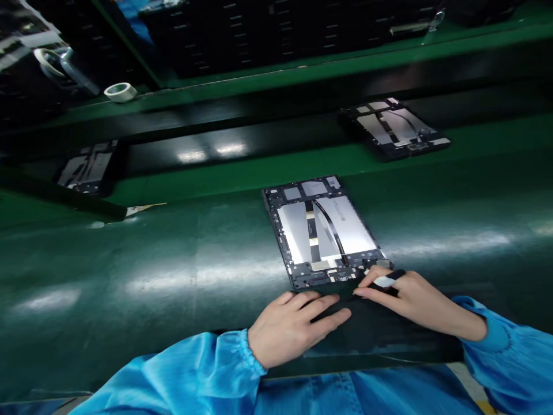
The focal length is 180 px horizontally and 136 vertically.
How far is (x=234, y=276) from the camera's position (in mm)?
317

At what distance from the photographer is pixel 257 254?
334mm

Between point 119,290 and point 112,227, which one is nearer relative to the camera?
point 119,290

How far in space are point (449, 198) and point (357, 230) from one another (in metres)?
0.20

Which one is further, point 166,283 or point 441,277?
point 166,283

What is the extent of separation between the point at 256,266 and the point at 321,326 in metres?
0.14

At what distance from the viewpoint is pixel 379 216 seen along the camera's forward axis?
337 mm

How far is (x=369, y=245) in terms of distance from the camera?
28.7 cm

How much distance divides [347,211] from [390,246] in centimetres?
10.5

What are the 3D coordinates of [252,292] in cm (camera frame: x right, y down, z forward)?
(-4.0, 18.5, 30.0)

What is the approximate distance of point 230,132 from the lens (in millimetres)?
675

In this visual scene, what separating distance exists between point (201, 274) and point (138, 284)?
123mm

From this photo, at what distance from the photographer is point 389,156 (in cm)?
39.2

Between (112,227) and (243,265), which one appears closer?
(243,265)

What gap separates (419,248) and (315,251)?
0.18 metres

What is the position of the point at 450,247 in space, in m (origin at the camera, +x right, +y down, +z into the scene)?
(0.289, 0.088, 0.298)

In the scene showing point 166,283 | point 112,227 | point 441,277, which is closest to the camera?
point 441,277

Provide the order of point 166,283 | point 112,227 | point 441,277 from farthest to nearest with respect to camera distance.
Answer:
point 112,227
point 166,283
point 441,277

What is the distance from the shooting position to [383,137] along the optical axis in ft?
1.35

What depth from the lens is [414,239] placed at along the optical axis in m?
0.31

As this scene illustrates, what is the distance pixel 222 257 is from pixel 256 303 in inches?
4.58

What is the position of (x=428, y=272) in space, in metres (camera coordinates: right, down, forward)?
(0.238, 0.134, 0.281)

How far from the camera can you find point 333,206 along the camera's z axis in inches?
13.24
